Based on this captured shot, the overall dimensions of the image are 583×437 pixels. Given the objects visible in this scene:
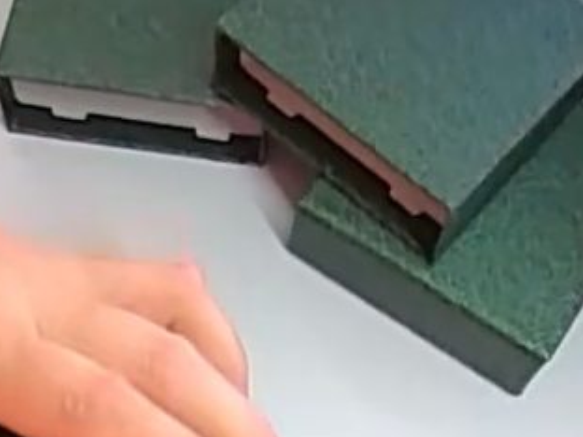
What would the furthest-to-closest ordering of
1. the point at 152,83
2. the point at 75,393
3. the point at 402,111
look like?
the point at 152,83, the point at 402,111, the point at 75,393

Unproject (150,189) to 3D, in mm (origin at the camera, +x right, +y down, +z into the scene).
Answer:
(-50, -10, 409)

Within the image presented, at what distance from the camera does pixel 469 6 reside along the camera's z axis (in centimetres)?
35.6

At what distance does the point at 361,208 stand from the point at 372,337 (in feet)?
0.16

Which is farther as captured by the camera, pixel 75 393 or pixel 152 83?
pixel 152 83

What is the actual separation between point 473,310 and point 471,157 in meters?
0.05

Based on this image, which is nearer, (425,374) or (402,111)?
(402,111)

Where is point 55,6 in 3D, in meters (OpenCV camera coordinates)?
(-0.081, -0.072, 0.391)

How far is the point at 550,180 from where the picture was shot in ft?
1.23

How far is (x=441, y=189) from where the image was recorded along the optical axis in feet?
1.09

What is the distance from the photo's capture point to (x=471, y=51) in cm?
34.8

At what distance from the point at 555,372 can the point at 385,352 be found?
0.06 metres

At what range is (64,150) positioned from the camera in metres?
0.41

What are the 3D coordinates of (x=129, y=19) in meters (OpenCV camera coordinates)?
(-0.055, -0.067, 0.389)

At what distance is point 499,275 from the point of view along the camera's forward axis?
36.1cm

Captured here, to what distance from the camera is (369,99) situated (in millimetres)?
341

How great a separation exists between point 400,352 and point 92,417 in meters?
0.16

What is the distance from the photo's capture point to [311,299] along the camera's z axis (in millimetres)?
395

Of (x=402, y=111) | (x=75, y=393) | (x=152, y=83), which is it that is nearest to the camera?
(x=75, y=393)

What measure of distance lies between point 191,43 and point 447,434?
152 mm

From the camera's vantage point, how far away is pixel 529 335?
13.82 inches

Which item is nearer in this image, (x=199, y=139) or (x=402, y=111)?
(x=402, y=111)
